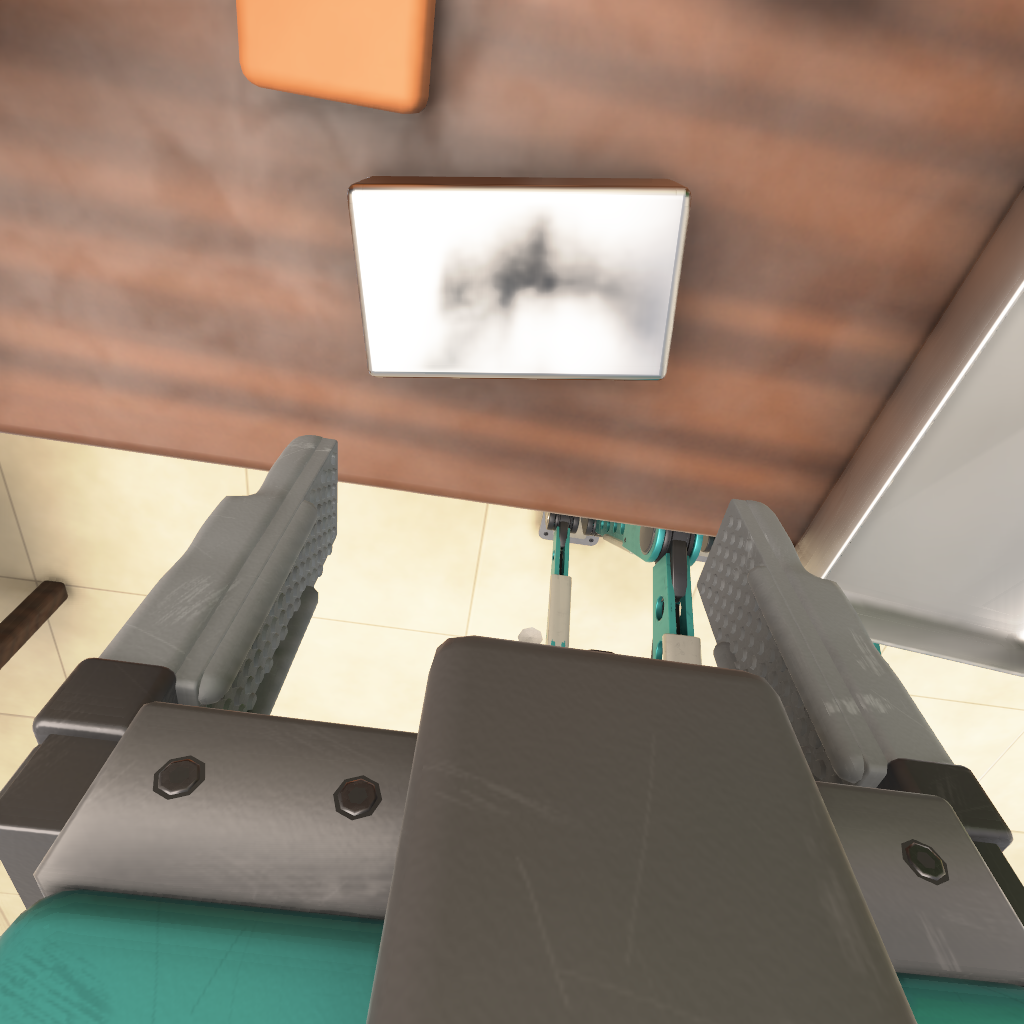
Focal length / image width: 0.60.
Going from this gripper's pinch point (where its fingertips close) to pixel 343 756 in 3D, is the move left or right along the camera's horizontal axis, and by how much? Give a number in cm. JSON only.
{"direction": "left", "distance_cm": 2.2}

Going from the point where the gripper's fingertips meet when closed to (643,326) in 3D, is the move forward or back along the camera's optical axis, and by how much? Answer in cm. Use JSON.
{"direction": "forward", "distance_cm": 8.1}

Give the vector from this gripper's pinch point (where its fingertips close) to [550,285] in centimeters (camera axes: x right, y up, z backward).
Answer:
(1.0, 8.4, -7.4)

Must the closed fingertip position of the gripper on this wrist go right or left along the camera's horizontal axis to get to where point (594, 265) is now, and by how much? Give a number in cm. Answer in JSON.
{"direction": "right", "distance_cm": 2.6}

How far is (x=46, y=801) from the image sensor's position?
0.069 meters

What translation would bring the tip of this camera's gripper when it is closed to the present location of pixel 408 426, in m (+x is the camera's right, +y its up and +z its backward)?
(-0.054, 0.042, -0.143)

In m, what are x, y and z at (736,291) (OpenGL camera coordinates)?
(0.094, 0.093, -0.266)

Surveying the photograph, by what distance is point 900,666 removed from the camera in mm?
1400

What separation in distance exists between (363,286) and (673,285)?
11.4 cm

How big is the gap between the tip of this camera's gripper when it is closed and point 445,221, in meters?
0.123

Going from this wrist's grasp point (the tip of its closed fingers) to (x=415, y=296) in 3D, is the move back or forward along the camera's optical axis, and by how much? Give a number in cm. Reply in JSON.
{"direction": "forward", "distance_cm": 7.7}

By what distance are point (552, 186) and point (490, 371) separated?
6.9cm

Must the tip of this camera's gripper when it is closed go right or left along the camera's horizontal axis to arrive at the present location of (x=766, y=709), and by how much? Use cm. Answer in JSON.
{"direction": "right", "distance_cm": 1.7}

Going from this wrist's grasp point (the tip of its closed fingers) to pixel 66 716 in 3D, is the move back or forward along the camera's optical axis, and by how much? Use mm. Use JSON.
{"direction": "back", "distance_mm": 82}

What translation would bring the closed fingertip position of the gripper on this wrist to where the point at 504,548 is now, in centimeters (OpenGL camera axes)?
(-1.9, -7.1, -109.0)

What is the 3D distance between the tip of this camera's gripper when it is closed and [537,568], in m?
1.122

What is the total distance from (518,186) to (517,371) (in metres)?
0.065

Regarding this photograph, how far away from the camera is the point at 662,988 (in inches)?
1.38

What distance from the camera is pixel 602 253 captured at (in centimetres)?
22.6

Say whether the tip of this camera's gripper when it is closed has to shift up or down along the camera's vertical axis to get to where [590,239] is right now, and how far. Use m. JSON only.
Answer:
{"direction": "up", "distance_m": 0.097}
